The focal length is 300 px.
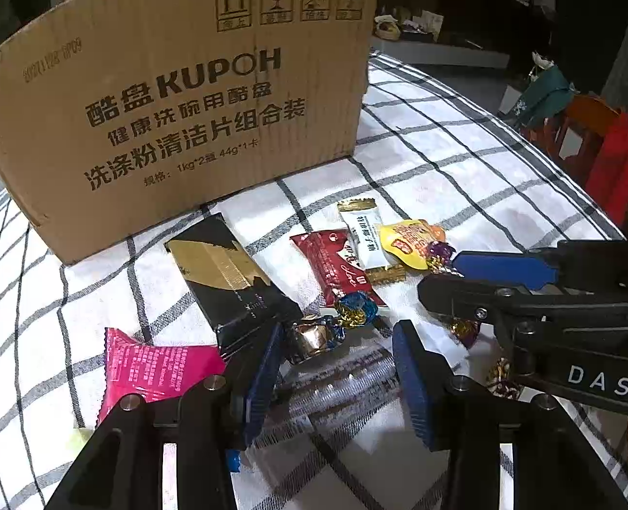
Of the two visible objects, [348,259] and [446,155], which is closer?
[348,259]

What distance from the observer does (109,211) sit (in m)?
0.147

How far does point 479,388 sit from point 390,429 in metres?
0.063

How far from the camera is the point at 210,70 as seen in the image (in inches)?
4.70

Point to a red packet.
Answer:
(336, 262)

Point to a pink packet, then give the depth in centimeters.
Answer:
[157,368], 10.3 centimeters

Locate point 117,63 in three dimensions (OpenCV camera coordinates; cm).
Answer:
(-9.0, -8.4, 9.1)

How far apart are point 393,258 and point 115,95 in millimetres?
169

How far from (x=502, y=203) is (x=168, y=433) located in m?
0.253

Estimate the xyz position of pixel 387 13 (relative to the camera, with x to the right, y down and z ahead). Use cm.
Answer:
(55.4, -197.6, 178.0)

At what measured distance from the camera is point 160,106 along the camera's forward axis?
0.121m

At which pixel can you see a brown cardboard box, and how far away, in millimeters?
[182,107], 128 millimeters

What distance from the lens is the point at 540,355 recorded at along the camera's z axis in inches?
2.27

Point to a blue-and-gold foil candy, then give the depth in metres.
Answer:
(315,335), 0.121 metres

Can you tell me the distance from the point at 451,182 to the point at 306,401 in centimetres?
19.1

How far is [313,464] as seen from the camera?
0.106 m

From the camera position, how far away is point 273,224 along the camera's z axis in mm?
182

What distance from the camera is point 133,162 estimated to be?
13.5 cm

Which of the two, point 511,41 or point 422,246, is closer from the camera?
point 422,246

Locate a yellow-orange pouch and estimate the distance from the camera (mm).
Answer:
(411, 243), 152 mm

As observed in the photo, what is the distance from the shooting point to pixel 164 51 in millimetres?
99

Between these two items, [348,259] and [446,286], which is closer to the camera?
[446,286]

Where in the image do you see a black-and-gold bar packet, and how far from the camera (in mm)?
[230, 281], 135 mm
